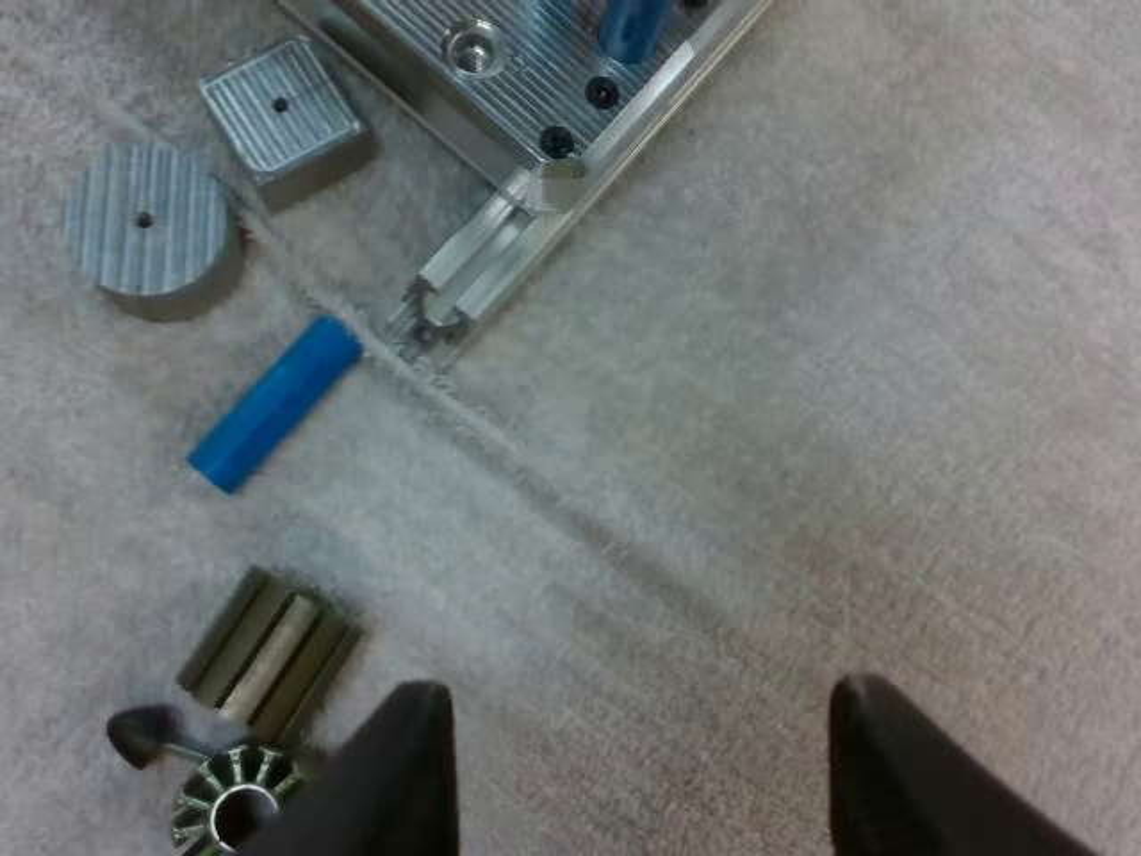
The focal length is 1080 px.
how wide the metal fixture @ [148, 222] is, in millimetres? ~48 millimetres
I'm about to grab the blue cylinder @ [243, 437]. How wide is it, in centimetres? ~1.8 centimetres
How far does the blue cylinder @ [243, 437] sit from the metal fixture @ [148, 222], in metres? ~0.072 metres
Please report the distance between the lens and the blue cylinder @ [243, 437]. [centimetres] ~34.3 centimetres
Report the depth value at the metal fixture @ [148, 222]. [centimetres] ~33.7 centimetres
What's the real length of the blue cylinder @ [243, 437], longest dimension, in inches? ~2.5 inches
